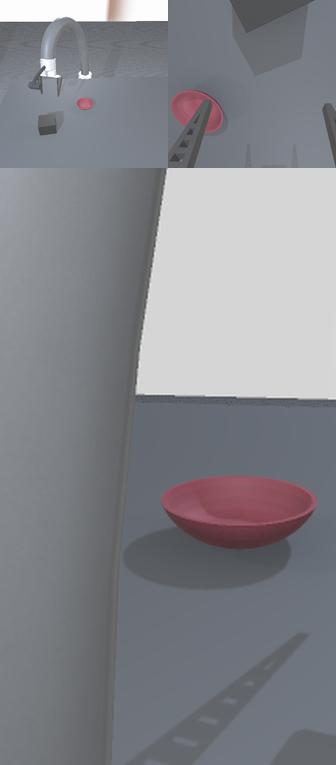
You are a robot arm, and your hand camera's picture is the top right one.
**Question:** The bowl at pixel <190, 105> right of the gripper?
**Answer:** no

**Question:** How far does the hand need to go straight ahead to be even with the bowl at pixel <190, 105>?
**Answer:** Something like 11.2 cm.

